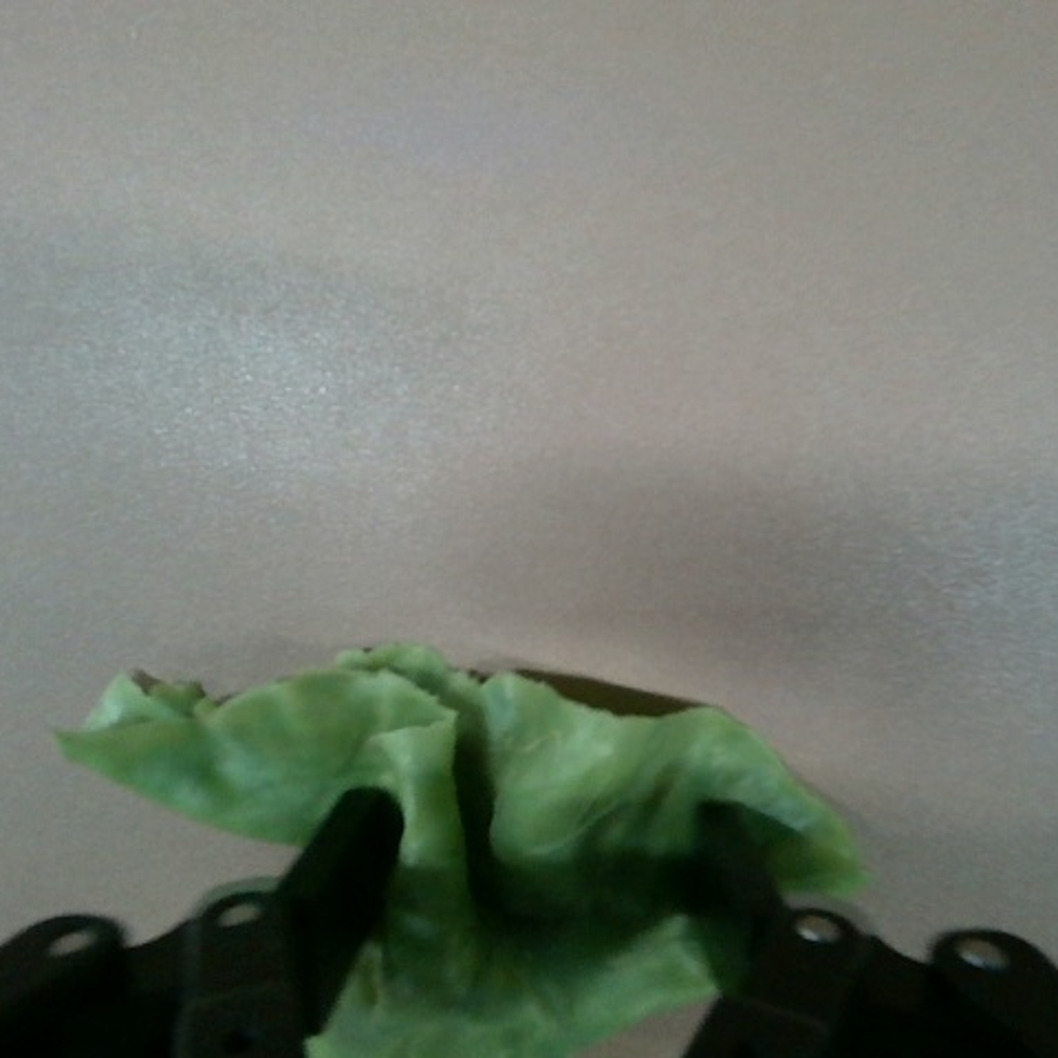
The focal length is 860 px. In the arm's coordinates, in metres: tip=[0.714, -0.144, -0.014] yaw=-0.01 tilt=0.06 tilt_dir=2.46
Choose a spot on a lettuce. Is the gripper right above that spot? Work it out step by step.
Lettuce: at (521, 847)
Spot straight below the gripper: (537, 861)
Offset right in the picture ≈ 0.001 m
Offset up in the picture ≈ 0.016 m
Picture right, in the arm's axes = (cos(yaw), sin(yaw)) = (cos(-0.01), sin(-0.01)) = (1.000, -0.010)
Picture up, in the arm's axes = (-sin(yaw), cos(yaw)) = (0.010, 1.000)
Move = offset right × picture right + offset up × picture up = 0.001 × (1.000, -0.010) + 0.016 × (0.010, 1.000) = (0.001, 0.016) m
Goal = tip + move = (0.714, -0.144) + (0.001, 0.016) = (0.715, -0.128) m
Distance to move = √(0.001² + 0.016²) = 0.016 m
Lined up (within 0.02 m)? 0.016 < 0.02, so yes
